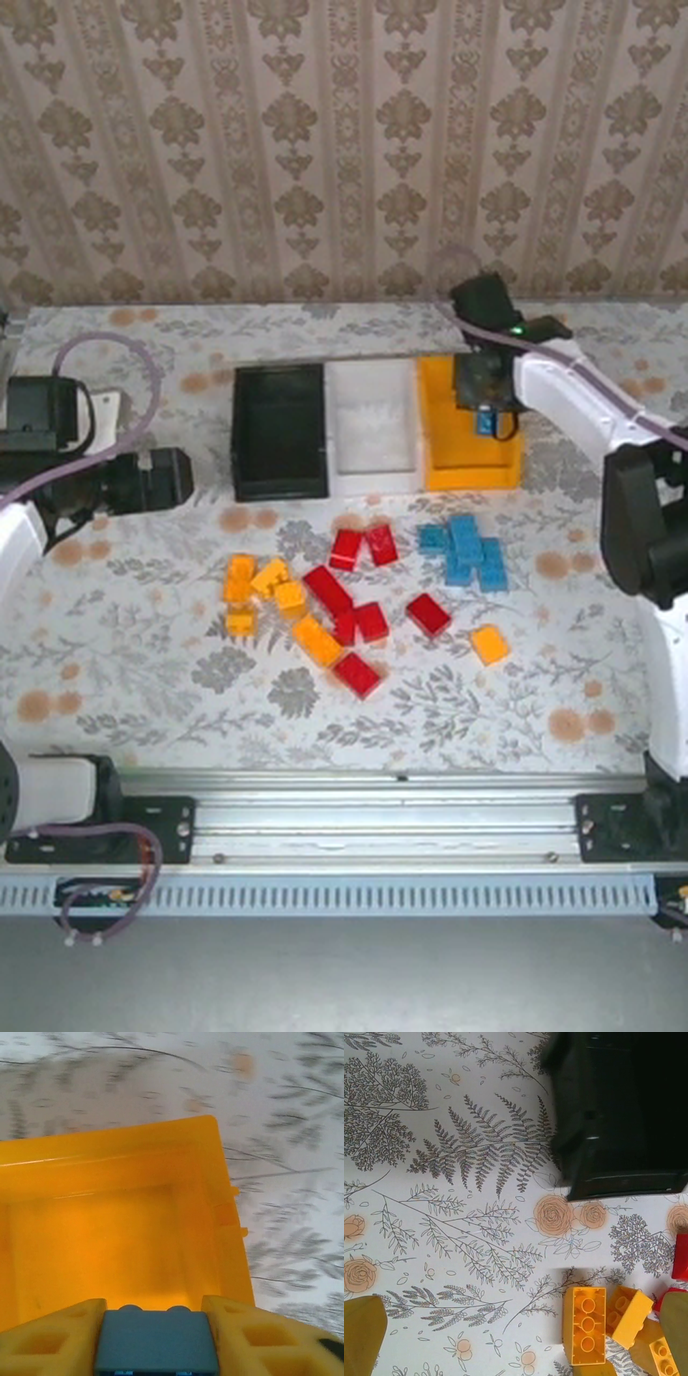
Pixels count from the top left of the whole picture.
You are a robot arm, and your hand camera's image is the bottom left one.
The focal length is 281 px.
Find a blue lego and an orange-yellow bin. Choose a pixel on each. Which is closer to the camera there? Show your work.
Blue lego: pixel (156, 1342), depth ≈ 7.1 cm
Orange-yellow bin: pixel (99, 1233), depth ≈ 16.6 cm
Compare the depths: 7.1 < 16.6
Closer to the camera: blue lego
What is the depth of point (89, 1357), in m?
0.069
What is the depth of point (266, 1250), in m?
0.168
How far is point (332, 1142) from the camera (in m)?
0.174
